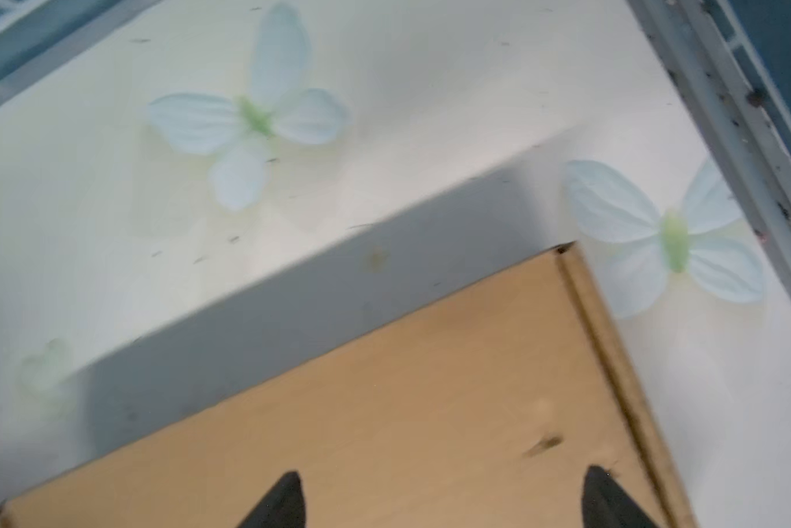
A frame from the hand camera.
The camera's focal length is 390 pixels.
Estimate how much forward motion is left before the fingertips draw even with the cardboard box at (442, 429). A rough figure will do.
Looks like 6 cm.
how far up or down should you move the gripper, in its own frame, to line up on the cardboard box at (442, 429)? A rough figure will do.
You'd move 4 cm down.
